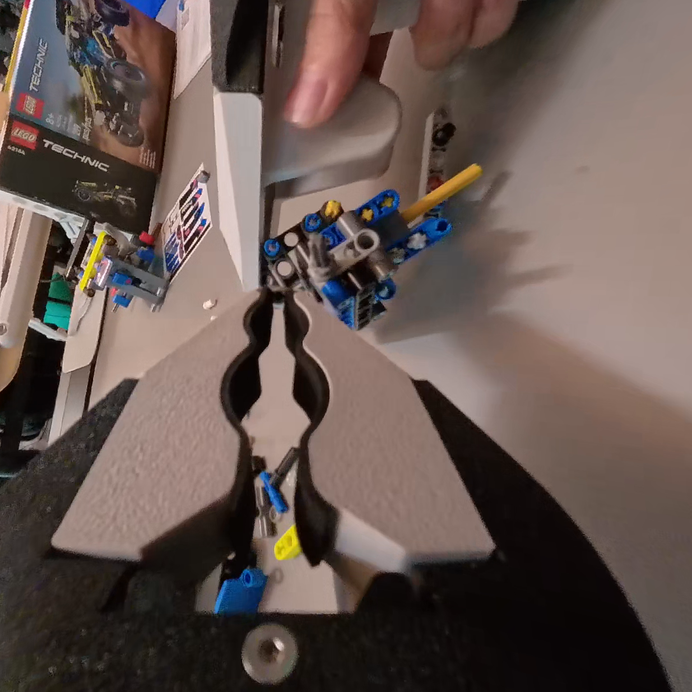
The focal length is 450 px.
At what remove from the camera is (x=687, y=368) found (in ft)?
0.423

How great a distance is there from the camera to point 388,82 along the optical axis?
0.226 m

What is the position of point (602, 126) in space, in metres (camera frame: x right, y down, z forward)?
(0.076, -0.068, 0.154)

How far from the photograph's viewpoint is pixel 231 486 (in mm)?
71

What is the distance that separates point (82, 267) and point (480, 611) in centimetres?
41.1

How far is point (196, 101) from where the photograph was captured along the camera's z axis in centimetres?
41.2

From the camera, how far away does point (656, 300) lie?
0.447ft

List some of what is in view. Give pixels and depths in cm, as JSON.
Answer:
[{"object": "dark set box", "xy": [86, 107], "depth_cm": 39.6}, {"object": "sticker sheet", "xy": [187, 226], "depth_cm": 37.2}]

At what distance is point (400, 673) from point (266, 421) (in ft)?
0.658

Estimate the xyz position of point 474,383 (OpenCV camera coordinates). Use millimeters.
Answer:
(41, 13, 167)

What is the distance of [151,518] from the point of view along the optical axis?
65 millimetres

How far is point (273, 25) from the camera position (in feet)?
0.456

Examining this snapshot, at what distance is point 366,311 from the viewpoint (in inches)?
6.56

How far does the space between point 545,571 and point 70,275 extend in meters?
0.422

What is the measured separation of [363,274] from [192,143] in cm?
33.7
